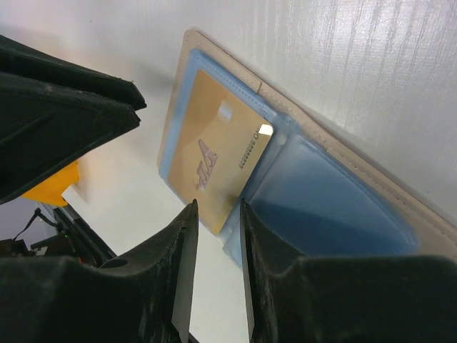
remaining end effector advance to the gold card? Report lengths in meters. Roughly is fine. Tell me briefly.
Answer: Estimated 0.03 m.
